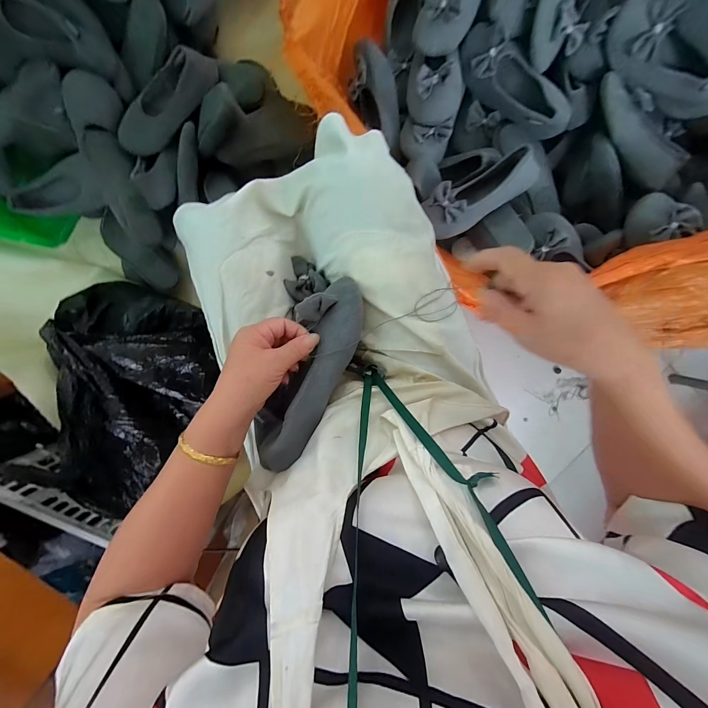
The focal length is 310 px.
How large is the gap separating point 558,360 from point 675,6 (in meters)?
0.699

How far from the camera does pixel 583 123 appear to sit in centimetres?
60.4

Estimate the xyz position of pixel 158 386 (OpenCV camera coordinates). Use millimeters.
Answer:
(-370, 62, 583)

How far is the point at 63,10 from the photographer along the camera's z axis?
580mm

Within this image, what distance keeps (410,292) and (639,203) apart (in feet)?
1.673

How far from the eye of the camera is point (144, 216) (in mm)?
661

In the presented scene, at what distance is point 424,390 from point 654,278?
1.623 feet

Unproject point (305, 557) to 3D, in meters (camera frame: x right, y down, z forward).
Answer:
(-0.031, 0.128, 0.194)

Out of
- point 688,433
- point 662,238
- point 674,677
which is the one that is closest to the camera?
point 674,677

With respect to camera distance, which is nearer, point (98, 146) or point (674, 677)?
point (674, 677)

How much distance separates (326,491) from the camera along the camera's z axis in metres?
0.237

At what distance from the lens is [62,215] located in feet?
2.466

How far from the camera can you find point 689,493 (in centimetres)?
24.9

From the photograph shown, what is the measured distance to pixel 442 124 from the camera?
1.961 ft

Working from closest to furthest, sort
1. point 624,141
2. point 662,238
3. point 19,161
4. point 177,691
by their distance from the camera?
1. point 177,691
2. point 662,238
3. point 624,141
4. point 19,161

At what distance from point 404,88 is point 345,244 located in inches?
20.61

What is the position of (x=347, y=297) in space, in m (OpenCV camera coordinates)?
(-0.008, -0.066, 0.360)

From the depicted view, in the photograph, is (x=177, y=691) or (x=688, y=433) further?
(x=688, y=433)

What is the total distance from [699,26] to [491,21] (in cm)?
36.3

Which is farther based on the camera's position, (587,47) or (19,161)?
(19,161)

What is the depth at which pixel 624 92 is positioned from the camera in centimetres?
55.8

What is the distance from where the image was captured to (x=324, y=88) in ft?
1.643

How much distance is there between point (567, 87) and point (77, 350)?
3.225 feet
